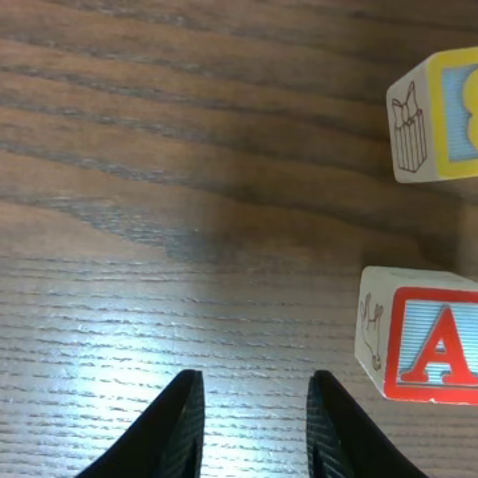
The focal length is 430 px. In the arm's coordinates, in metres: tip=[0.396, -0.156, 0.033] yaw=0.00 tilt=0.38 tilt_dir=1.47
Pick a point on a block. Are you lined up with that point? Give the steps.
Block: at (470, 100)
Where the gripper would land: (242, 335)
Error right in the picture ≈ 0.052 m
Error up in the picture ≈ 0.066 m
Picture right, in the arm's axes = (cos(yaw), sin(yaw)) = (cos(0.00), sin(0.00)) = (1.000, 0.000)
Picture up, in the arm's axes = (-sin(yaw), cos(yaw)) = (0.000, 1.000)
Move = error right × picture right + error up × picture up = 0.052 × (1.000, 0.000) + 0.066 × (0.000, 1.000) = (0.052, 0.066) m
Goal = tip + move = (0.396, -0.156) + (0.052, 0.066) = (0.448, -0.090) m
Distance to move = √(0.052² + 0.066²) = 0.084 m
Lined up (within 0.02 m)? 0.084 ≥ 0.02, so no
